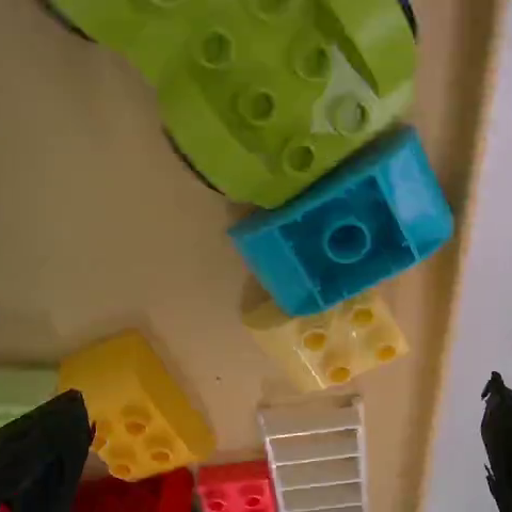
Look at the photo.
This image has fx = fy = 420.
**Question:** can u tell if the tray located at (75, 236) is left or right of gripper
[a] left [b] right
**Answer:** [a]

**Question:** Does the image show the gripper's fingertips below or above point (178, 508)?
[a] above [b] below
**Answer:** [a]

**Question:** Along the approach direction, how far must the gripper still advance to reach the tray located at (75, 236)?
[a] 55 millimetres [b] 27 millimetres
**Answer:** [a]

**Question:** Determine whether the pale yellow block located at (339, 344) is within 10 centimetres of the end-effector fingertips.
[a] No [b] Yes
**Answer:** [b]

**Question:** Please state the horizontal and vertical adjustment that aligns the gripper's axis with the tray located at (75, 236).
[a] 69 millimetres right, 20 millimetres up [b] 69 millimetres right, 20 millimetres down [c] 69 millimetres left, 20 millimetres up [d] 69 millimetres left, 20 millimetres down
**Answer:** [c]

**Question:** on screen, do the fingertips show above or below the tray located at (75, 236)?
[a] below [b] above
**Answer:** [a]

